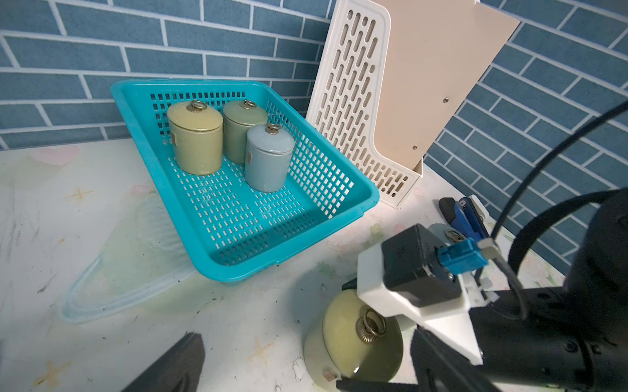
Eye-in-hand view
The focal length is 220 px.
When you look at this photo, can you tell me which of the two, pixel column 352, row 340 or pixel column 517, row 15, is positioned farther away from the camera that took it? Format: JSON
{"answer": "pixel column 517, row 15"}
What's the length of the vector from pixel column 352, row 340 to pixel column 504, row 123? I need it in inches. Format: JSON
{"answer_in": 26.0}
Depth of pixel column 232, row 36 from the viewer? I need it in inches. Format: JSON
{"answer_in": 16.5}
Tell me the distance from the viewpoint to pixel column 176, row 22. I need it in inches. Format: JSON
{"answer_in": 14.2}
